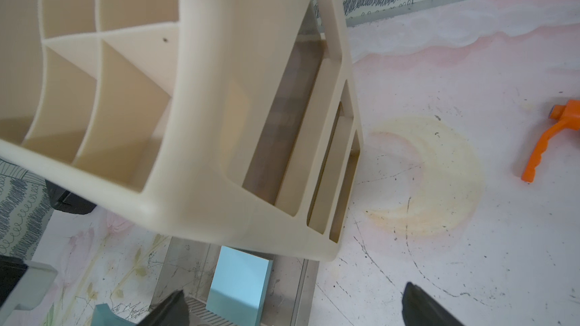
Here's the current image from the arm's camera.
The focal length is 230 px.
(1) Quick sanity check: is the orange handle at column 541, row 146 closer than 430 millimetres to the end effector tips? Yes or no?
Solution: yes
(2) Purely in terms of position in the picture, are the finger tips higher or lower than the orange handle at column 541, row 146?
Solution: lower
